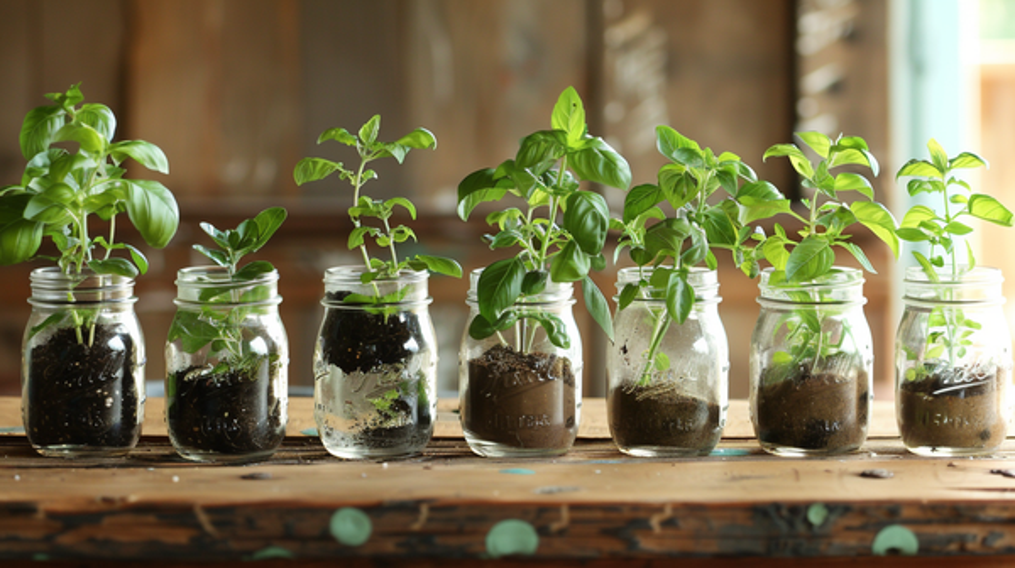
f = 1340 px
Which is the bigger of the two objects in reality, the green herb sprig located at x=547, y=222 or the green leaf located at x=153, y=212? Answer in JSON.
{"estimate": "green herb sprig"}
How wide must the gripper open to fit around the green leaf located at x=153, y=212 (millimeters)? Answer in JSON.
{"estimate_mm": 31}
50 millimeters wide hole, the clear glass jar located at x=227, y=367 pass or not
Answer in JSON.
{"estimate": false}
